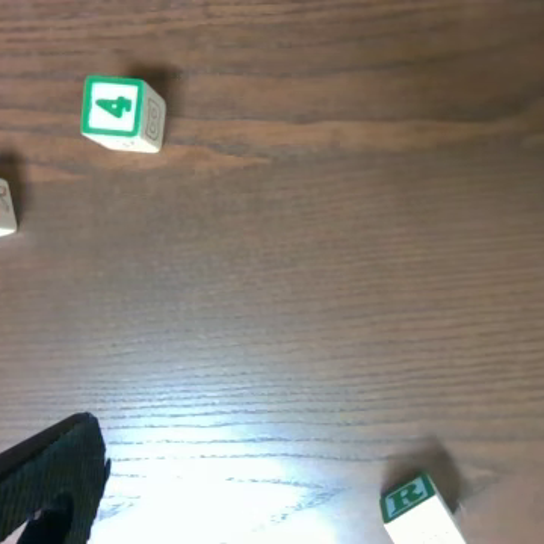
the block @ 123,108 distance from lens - 238 mm.
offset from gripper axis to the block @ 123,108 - 105 mm left / 44 mm up.
